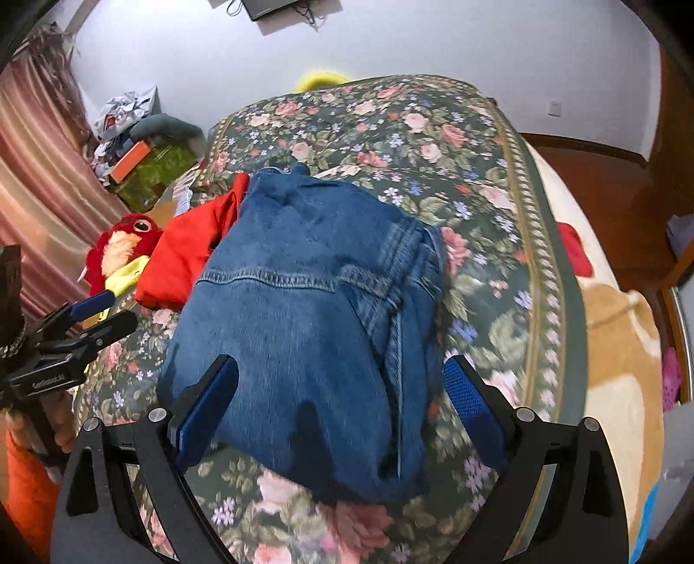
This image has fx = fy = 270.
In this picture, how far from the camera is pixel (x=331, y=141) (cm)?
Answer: around 49.1 cm
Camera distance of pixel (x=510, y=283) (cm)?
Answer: around 22.7 cm
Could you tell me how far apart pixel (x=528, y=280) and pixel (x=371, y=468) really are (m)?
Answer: around 0.224 m
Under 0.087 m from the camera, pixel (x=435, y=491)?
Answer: no
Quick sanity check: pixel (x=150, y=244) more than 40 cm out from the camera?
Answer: yes
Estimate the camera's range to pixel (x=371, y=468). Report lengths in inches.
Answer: around 4.9 in
